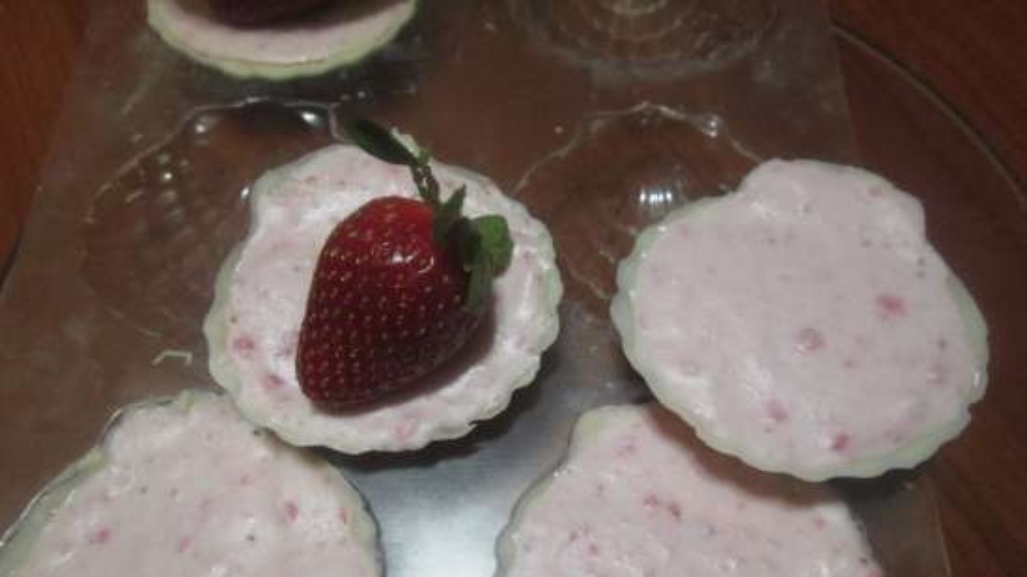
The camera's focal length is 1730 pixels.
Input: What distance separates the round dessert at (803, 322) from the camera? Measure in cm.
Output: 29.9
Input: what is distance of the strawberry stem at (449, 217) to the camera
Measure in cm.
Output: 27.3
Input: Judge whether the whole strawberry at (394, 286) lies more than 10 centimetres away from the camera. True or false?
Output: true
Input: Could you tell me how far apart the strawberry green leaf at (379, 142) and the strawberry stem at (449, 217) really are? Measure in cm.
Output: 1.7
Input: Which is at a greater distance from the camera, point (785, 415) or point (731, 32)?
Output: point (731, 32)
